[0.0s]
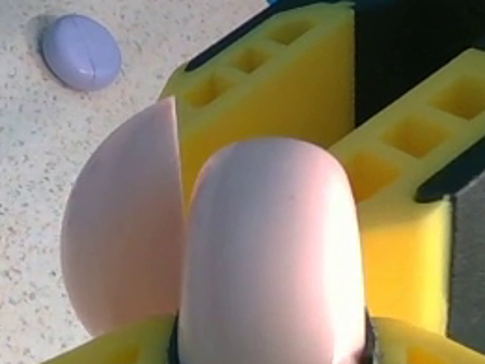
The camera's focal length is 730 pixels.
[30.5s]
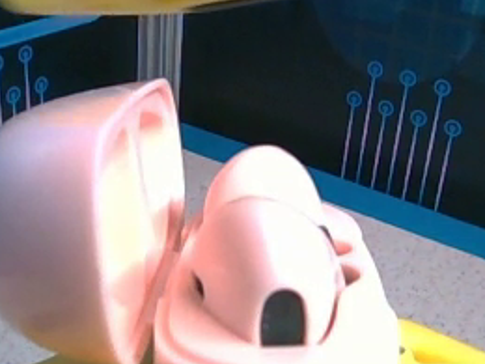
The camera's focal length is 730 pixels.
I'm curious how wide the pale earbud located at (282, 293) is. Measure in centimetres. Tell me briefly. Around 1.2cm, I'd say.
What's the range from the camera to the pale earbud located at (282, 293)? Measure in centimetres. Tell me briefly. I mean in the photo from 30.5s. Looks like 5.5cm.
